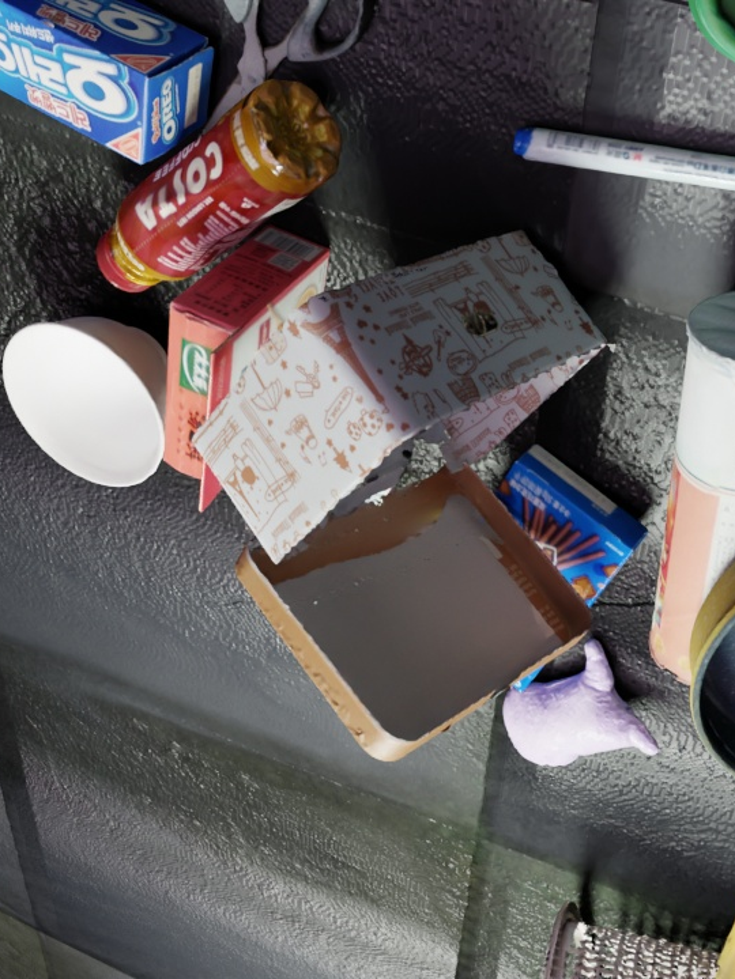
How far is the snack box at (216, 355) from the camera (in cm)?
70.2
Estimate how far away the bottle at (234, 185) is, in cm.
68.0
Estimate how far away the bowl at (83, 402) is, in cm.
79.9
